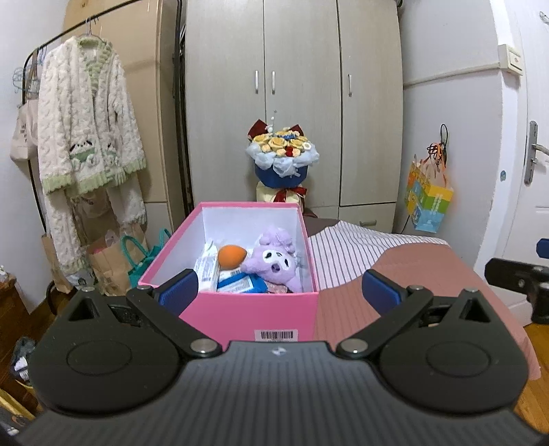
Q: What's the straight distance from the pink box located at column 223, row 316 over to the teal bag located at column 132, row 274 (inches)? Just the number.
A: 34.8
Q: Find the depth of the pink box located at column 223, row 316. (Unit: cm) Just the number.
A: 26.5
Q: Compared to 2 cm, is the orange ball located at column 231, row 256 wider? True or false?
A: True
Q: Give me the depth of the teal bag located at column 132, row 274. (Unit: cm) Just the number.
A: 93.9
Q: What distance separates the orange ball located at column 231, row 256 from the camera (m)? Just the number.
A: 0.418
